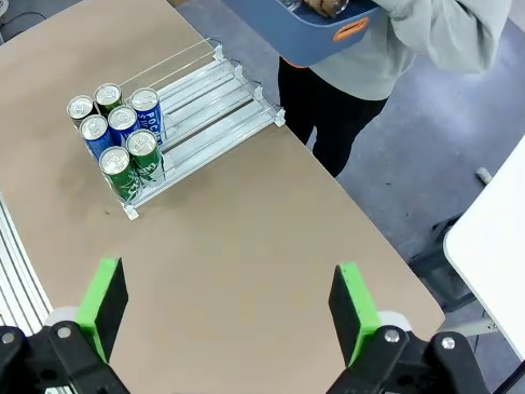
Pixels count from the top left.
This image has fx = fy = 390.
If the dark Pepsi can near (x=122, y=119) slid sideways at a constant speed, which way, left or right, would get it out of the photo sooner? left
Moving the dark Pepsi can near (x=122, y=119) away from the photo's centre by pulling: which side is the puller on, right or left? left
